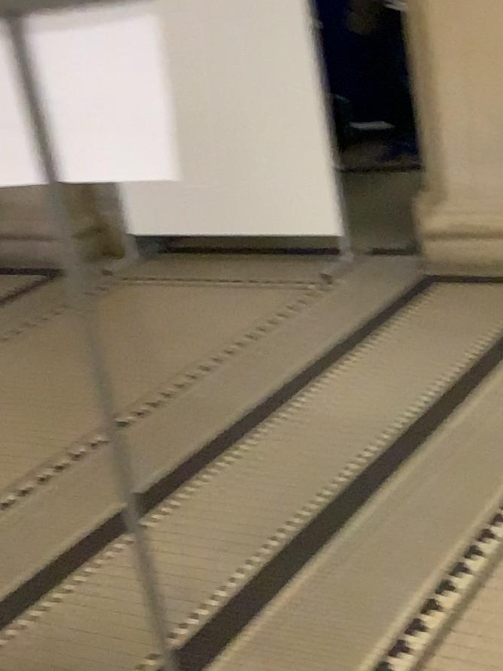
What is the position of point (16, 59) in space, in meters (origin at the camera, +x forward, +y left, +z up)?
(1.58, 0.30, 0.36)

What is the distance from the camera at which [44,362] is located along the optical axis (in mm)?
4721

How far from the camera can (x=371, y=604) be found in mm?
2685

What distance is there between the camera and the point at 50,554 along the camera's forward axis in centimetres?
318

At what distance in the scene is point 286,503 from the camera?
127 inches

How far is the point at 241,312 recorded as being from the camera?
485cm

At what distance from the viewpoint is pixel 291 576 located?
9.36 feet

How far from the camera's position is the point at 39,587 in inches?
118

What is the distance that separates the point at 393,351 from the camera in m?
4.16

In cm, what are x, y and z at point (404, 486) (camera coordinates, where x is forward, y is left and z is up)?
(318, -41, -40)

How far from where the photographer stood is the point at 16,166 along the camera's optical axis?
164 centimetres
